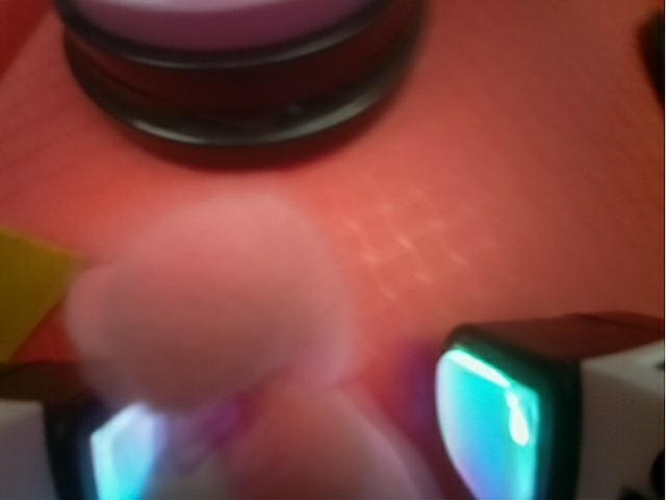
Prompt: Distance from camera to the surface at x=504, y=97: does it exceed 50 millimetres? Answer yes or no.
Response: Yes

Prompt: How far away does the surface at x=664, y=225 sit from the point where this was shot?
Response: 9.4 centimetres

